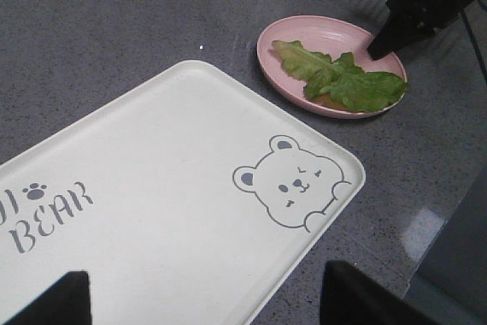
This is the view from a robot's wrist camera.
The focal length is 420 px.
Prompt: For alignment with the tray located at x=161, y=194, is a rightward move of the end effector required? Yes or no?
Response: no

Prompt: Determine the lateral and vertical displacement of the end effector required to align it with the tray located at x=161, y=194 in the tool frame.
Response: left 38 mm, down 88 mm

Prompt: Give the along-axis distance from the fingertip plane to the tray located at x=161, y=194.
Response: 286 mm

